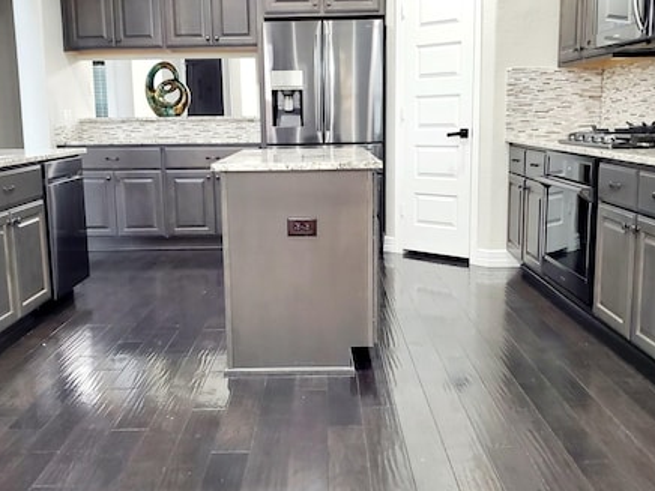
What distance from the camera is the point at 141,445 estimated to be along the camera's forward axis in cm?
224

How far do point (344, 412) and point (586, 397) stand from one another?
925 mm

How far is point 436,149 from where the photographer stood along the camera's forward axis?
4.93 meters

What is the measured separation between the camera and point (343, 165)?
107 inches

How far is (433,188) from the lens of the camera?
4991 millimetres

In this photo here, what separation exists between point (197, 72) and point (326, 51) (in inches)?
57.2

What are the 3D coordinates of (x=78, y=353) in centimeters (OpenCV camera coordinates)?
(-116, 50, 313)

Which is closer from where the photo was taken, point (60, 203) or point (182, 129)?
point (60, 203)

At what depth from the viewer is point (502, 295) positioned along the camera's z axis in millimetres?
4039

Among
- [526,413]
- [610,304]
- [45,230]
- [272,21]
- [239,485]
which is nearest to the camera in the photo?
[239,485]

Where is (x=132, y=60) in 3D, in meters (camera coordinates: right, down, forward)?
(-1.73, -1.64, 5.96)

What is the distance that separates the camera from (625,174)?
2889 millimetres

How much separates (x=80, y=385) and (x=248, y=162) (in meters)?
1.15

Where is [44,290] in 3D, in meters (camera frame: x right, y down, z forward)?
(-1.51, 0.24, 3.57)

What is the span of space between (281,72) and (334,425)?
11.1ft

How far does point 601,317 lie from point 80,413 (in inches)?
90.2

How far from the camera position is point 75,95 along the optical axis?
571cm

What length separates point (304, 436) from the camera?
2.30 metres

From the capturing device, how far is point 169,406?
100 inches

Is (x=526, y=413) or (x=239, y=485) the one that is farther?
(x=526, y=413)

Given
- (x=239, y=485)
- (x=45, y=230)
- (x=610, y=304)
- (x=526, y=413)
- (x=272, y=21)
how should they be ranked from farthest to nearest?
(x=272, y=21) > (x=45, y=230) > (x=610, y=304) > (x=526, y=413) > (x=239, y=485)

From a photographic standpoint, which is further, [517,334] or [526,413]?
[517,334]

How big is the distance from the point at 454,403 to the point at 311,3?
11.9 ft
